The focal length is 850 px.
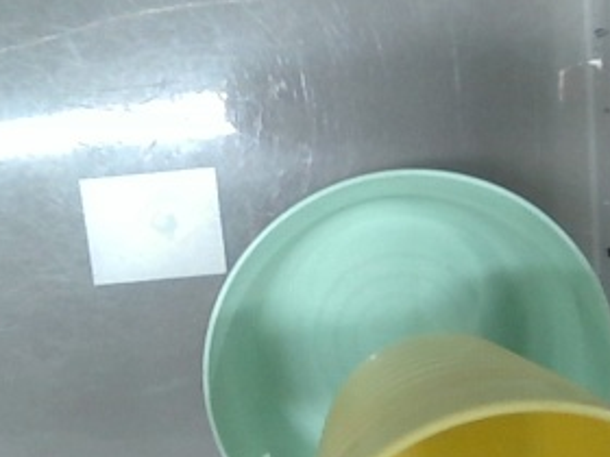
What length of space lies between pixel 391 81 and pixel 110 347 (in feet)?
0.42

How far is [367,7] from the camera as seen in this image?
26.9cm

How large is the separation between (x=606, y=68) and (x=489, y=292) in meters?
0.08

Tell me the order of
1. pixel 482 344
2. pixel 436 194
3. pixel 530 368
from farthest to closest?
pixel 436 194 > pixel 482 344 > pixel 530 368

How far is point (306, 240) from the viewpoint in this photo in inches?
10.90

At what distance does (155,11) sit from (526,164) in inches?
5.05

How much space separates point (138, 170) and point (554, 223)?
138 millimetres

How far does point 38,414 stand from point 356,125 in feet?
0.48

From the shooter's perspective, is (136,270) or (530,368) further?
(136,270)

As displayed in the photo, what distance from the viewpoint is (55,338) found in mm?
288

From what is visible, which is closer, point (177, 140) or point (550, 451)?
point (550, 451)

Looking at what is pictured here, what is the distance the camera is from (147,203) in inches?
11.05

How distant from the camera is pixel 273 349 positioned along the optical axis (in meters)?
0.28

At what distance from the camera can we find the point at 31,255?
284mm

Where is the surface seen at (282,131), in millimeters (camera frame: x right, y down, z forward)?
(-7, -31, 276)

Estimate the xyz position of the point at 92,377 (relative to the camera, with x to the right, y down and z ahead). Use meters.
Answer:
(-0.072, 0.051, 0.290)

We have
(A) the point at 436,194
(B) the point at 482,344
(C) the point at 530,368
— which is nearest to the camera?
(C) the point at 530,368

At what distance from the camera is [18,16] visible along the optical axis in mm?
274

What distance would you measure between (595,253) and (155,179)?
14.8cm

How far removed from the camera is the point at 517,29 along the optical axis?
0.27 metres

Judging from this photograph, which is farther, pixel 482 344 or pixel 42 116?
pixel 42 116

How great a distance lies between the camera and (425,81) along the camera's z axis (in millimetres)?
272

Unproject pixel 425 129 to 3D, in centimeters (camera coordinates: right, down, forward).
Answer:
(3.9, -3.2, 27.4)
